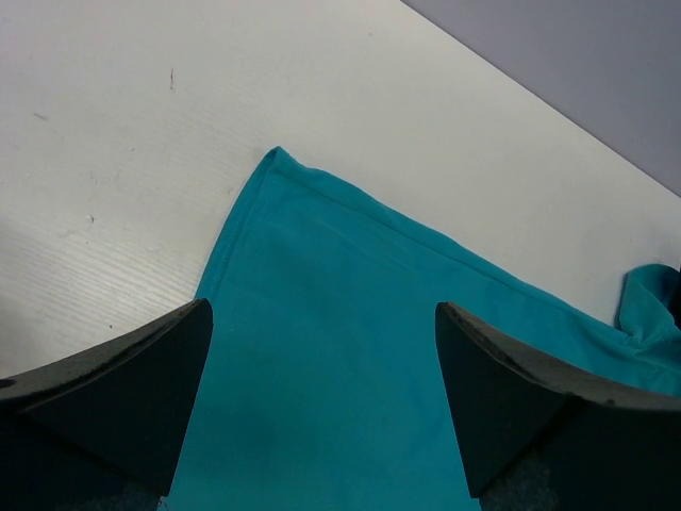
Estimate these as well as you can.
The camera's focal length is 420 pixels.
gripper pushed 40 mm where it points... still short of the teal-blue cloth at (341, 352)?
Yes.
How far must the arm move sideways so the gripper is aligned with the teal-blue cloth at (341, 352)? (in millimetres) Just the number. Use signs: + is right.
6
